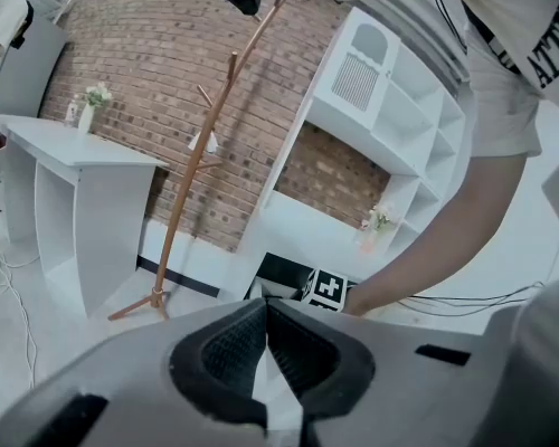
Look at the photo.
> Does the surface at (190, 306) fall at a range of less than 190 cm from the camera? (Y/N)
Y
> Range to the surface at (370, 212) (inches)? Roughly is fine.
approx. 37 in
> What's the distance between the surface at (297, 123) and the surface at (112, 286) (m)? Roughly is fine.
approx. 1.22 m
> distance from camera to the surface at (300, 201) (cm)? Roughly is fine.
approx. 102 cm
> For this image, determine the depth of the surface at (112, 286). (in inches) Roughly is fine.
approx. 25 in
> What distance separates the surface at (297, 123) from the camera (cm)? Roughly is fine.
approx. 62 cm
